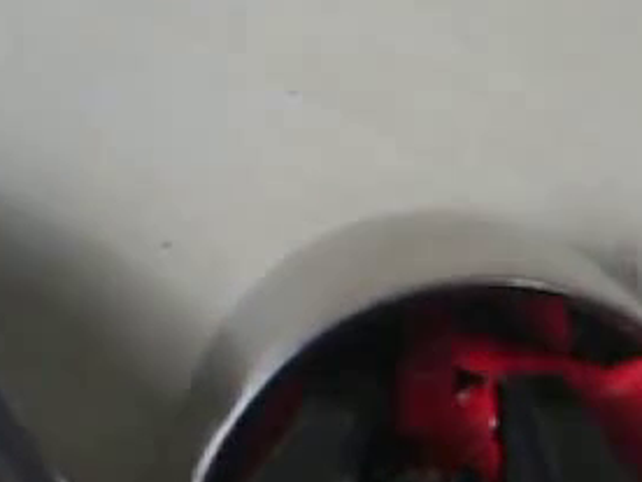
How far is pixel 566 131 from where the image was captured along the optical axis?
19.9 centimetres

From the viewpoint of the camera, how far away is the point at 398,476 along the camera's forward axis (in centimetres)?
10.5

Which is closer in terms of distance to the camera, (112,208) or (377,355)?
(377,355)

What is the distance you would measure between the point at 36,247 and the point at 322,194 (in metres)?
0.048

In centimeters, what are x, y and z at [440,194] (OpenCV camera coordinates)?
(2.1, -0.8, 20.0)

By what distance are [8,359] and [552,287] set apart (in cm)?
11.2

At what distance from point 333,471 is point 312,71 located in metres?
0.113

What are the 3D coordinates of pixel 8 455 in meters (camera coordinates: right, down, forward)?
(-0.042, 0.029, 0.165)

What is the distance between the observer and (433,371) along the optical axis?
119 millimetres

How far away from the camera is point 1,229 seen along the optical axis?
19.9 cm

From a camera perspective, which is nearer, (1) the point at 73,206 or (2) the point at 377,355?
(2) the point at 377,355

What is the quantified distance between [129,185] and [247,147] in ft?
0.068

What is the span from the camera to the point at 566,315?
123mm

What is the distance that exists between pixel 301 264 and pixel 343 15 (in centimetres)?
4.3

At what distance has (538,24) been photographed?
19.7 centimetres

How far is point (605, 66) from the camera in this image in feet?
0.651

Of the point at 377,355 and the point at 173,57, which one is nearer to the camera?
the point at 377,355

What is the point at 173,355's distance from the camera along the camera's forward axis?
202 millimetres

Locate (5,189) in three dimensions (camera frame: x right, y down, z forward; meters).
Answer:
(-0.052, -0.009, 0.199)

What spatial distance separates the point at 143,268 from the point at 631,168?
8.7 centimetres

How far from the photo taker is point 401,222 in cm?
20.0
